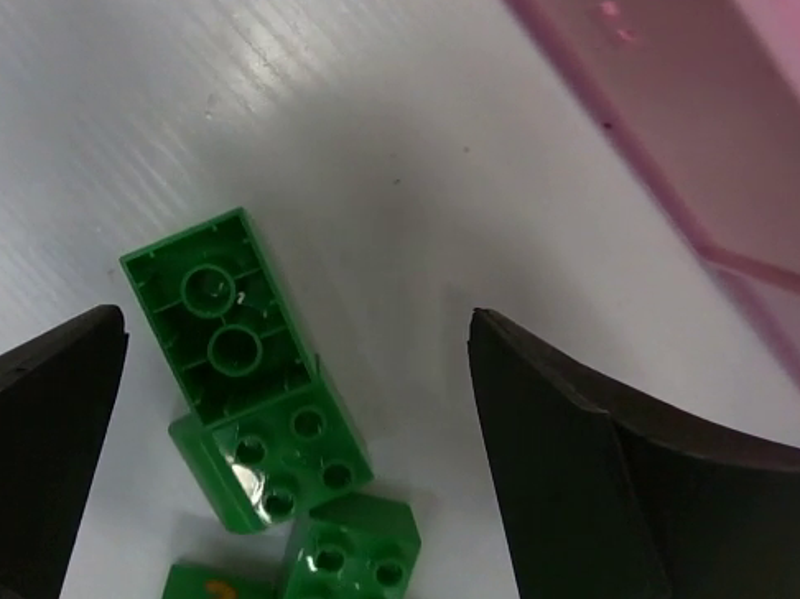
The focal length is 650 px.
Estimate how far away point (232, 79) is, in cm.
16.5
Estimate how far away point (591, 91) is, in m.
0.164
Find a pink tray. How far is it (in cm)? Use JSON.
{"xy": [693, 60], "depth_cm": 11.4}
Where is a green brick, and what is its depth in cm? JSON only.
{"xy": [354, 550], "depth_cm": 16.9}
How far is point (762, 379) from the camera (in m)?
0.185
